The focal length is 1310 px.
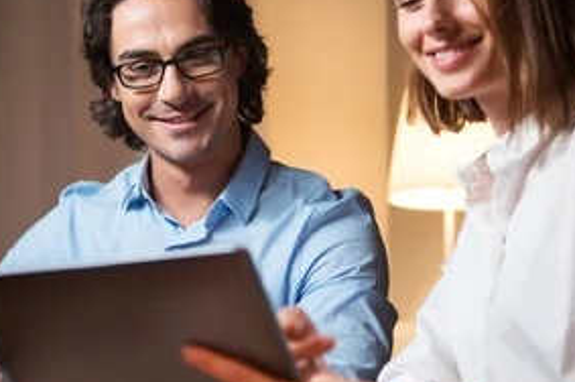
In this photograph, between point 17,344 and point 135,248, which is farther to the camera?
point 135,248

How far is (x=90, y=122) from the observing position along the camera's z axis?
3.32 meters

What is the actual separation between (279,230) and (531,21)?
796 millimetres

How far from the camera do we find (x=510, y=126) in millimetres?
1461

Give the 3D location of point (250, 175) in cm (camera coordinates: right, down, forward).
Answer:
(-6, -3, 215)

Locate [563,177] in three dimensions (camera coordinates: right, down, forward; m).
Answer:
(0.26, -0.01, 1.26)

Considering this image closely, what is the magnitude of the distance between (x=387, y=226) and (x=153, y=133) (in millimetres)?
1719

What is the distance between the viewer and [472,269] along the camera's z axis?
1475 mm

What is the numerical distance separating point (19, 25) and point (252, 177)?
1424 millimetres

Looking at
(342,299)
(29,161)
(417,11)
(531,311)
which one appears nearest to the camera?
(531,311)

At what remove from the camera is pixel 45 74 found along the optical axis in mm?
3340

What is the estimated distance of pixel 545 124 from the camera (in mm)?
1328

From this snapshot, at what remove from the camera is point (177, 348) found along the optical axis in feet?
3.23

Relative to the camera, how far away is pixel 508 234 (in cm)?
132

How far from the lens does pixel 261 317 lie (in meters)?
0.93

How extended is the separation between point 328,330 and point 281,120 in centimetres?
183

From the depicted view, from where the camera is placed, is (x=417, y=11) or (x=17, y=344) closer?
(x=17, y=344)

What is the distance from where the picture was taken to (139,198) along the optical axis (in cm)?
223

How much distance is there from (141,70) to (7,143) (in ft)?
4.15

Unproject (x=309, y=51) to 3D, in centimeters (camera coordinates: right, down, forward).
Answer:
(6, -40, 375)

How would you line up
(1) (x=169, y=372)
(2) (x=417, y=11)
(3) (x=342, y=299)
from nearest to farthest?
1. (1) (x=169, y=372)
2. (2) (x=417, y=11)
3. (3) (x=342, y=299)

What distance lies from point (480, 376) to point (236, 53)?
1.01m

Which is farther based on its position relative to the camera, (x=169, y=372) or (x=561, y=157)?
(x=561, y=157)
